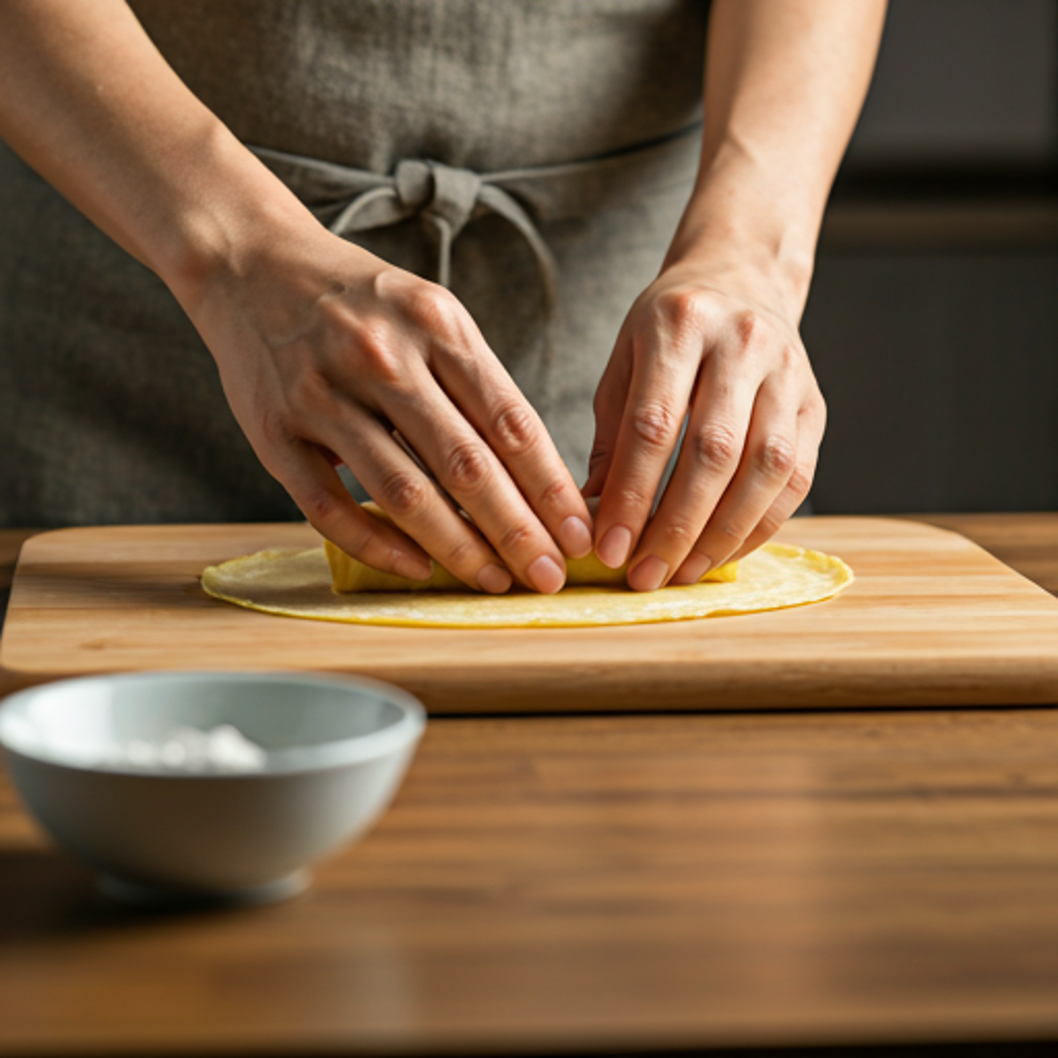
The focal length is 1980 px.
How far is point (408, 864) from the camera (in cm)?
49.2
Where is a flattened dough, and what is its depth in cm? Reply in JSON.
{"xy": [525, 606], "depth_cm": 69.9}
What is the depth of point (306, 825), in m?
0.457
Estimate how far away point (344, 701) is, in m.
0.487
